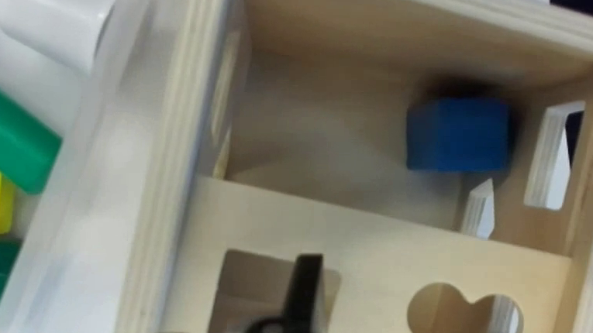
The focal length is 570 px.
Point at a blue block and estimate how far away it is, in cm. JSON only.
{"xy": [461, 133], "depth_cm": 24.2}
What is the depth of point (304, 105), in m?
0.277
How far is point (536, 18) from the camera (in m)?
0.170
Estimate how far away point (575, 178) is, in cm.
18.8
